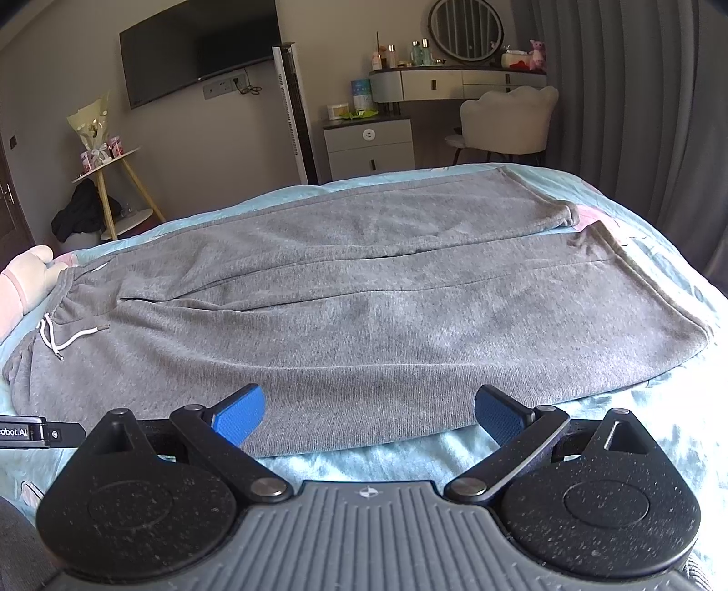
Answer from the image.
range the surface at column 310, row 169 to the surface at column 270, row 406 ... 1.57 metres
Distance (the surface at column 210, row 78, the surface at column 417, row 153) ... 1.24 metres
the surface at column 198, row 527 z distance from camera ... 0.04 metres
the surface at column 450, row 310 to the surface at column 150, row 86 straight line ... 2.07 metres
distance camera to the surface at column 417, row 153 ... 1.53 metres
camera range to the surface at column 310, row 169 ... 1.59 metres
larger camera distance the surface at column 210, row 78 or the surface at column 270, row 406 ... the surface at column 210, row 78
